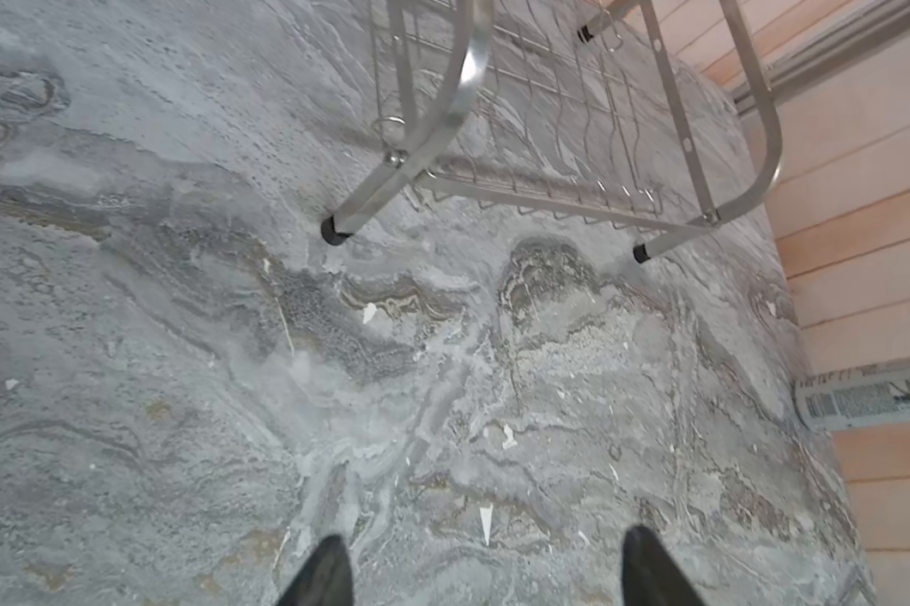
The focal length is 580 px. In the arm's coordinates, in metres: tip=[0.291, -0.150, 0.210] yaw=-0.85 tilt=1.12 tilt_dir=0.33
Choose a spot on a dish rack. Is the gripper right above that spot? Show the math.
Dish rack: at (529, 100)
Going straight down, the gripper lands at: (162, 580)
Gap right in the image ≈ 0.210 m
Gap up in the image ≈ 0.343 m
Image right, in the arm's axes = (cos(yaw), sin(yaw)) = (cos(-0.85), sin(-0.85)) = (0.660, -0.751)
Image up, in the arm's axes = (-sin(yaw), cos(yaw)) = (0.751, 0.660)
Move = gap right × image right + gap up × image up = 0.210 × (0.660, -0.751) + 0.343 × (0.751, 0.660) = (0.396, 0.069) m
Target = tip + move = (0.291, -0.150) + (0.396, 0.069) = (0.687, -0.081) m
Length of the move = √(0.396² + 0.069²) = 0.402 m
Lined up (within 0.02 m)? 0.402 ≥ 0.02, so no
